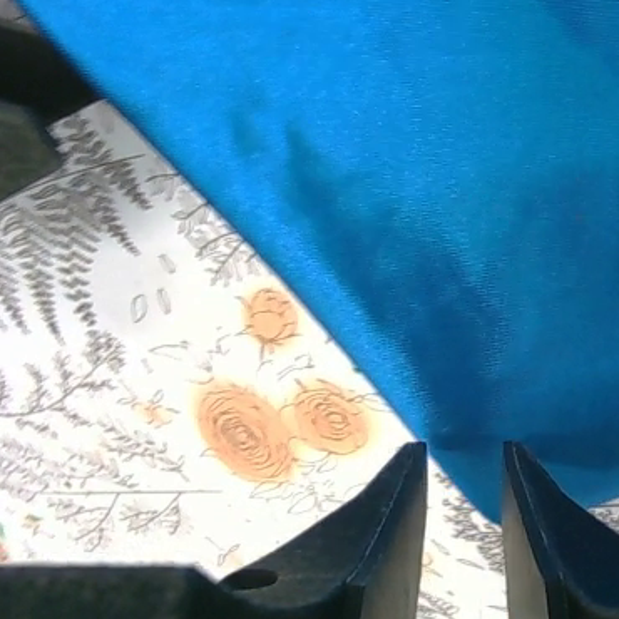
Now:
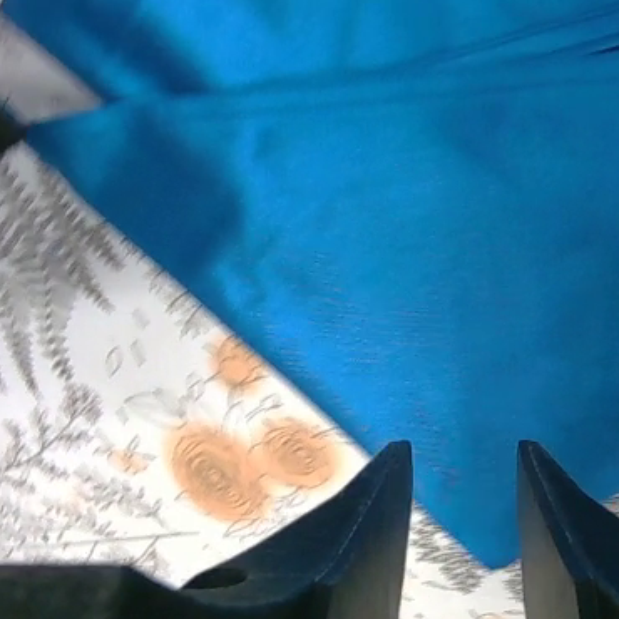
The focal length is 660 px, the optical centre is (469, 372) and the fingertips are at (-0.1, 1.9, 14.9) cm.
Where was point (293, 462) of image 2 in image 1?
[325, 426]
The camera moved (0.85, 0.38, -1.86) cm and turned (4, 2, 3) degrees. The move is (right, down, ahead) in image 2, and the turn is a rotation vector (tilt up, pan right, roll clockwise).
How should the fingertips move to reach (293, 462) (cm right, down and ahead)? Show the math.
Same point in image 1: (325, 426)
Lens distortion: small
Without the rotation = (325, 426) rotated by (-4, -2, -3) degrees = (304, 482)
Disparity in y = 482 − 462 = 20 px
Pixels from centre = 482 − 372 = 110 px
Depth = (focal length × move down − pixels from centre × move ahead) / disparity = (660 × 0.38 − 110 × (-1.86)) / 20 = (250.8 − (-204.6)) / 20 = 455.4 / 20 = 22.8 cm
Right of the camera = (x − centre x) × depth / focal length = (293 − 469) × 22.8 / 660 = -6.1 cm
Down from the camera = (y − centre y) × depth / focal length = (462 − 372) × 22.8 / 660 = 3.1 cm
From the fingertips = (right, down, depth) − fingertips = (-6.1, 3.1, 22.8) − (-0.1, 1.9, 14.9) = (-6.0, 1.2, 7.9) cm
Would the fingertips close on that exact spot? no
